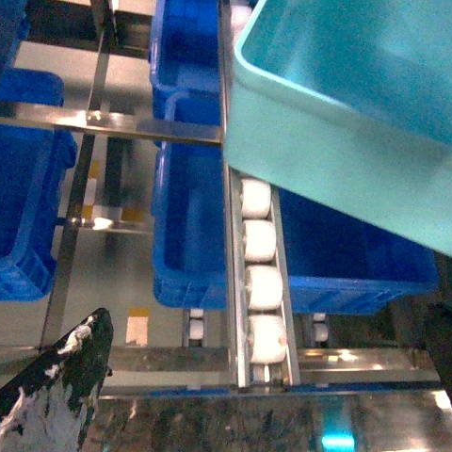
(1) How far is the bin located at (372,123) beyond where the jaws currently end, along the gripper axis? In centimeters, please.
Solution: 12.2 cm
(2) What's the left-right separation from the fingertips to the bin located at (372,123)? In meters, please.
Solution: right 0.062 m
